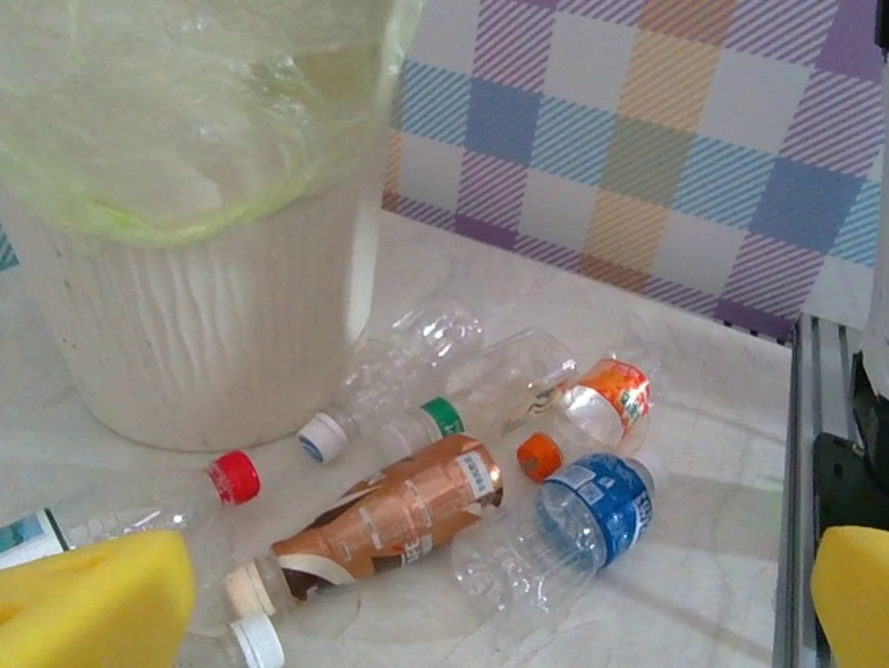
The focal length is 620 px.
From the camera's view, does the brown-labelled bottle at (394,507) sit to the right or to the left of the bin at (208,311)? Right.
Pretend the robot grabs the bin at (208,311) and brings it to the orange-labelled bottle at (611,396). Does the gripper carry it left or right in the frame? Right.
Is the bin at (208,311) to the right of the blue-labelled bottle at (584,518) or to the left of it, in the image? Left.
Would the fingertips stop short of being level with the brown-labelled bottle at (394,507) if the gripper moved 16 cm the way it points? Yes.
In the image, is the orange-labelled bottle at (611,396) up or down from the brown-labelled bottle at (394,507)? Up.
